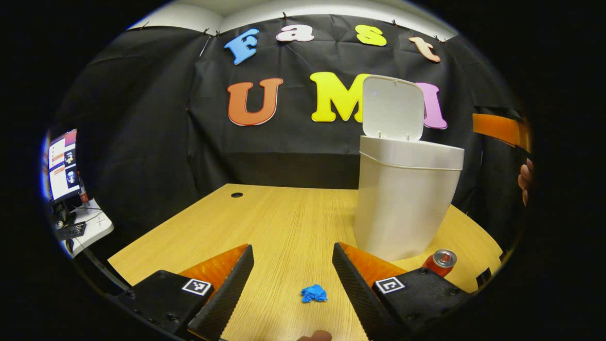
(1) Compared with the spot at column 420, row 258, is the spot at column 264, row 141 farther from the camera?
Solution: Yes.
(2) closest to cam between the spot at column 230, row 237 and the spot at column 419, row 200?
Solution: The spot at column 419, row 200.
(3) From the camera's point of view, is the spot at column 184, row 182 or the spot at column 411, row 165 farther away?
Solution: The spot at column 184, row 182.
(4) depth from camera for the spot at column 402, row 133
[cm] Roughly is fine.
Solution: 37 centimeters.
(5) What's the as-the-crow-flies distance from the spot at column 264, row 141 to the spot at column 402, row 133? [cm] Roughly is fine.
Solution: 58 centimeters.
